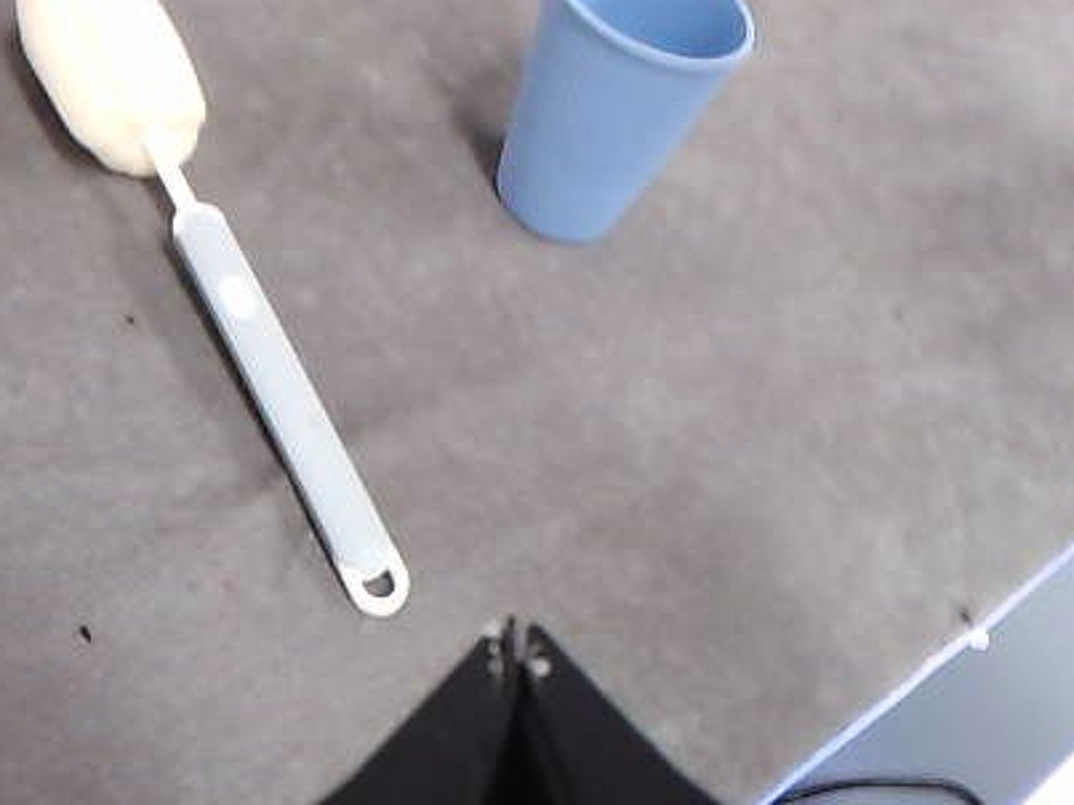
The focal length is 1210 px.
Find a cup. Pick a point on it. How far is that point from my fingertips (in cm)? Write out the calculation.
Where the fingertips would meet: at (515, 667), depth ≈ 13.3 cm
Cup: at (622, 59), depth ≈ 43.1 cm
Ahead = object depth − fingertip depth = 43.1 − 13.3 = 29.8 cm
Right of the fingertips ≈ 3.8 cm
Down from the fingertips ≈ -15.6 cm
Distance = √(ahead² + right² + down²) = √(29.8² + 3.8² + (-15.6)²) = 33.9 cm
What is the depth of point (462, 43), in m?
0.580
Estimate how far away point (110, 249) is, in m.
0.435
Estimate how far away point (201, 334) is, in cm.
42.7
